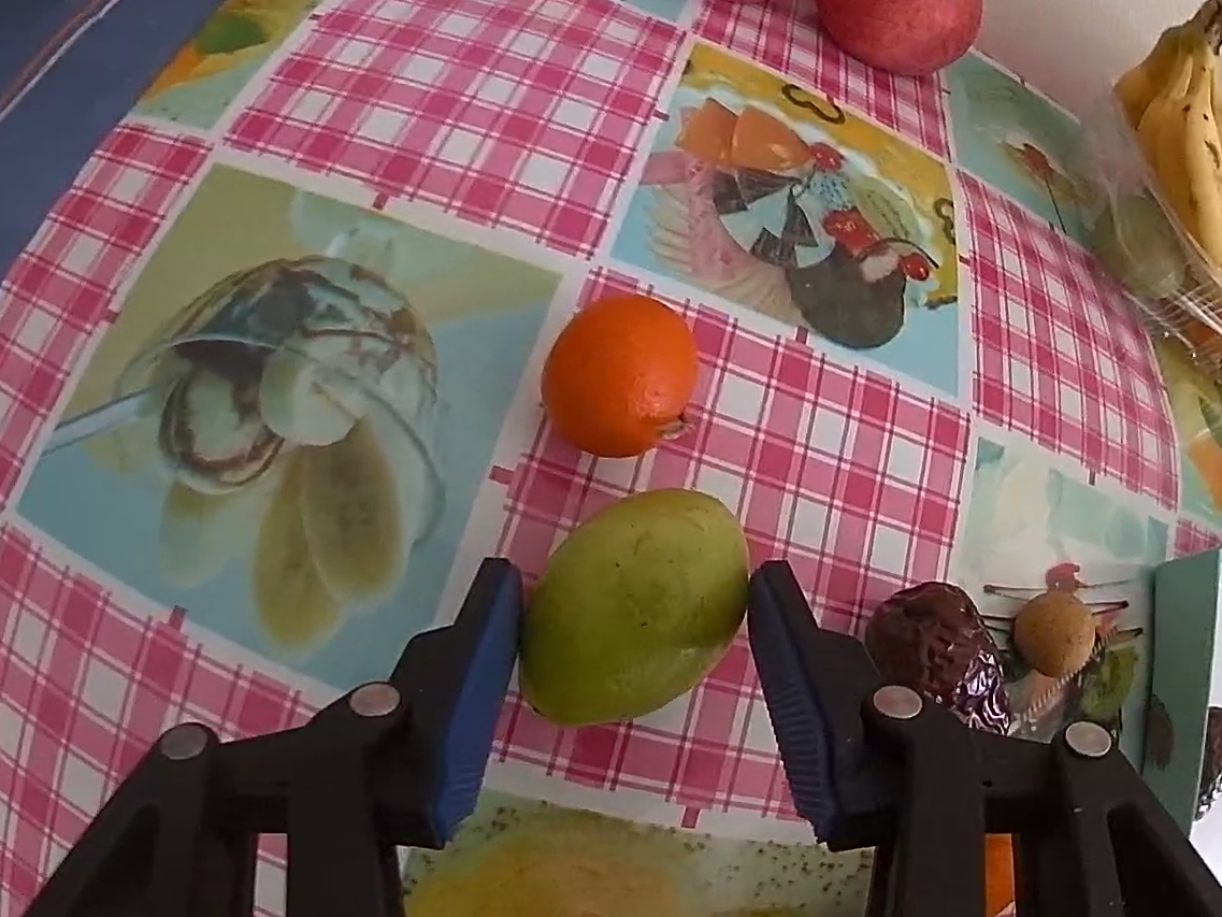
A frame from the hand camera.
Could you tell me the width of the orange at x=618, y=374?
Answer:
The physical width of the orange at x=618, y=374 comes out to 1.2 inches.
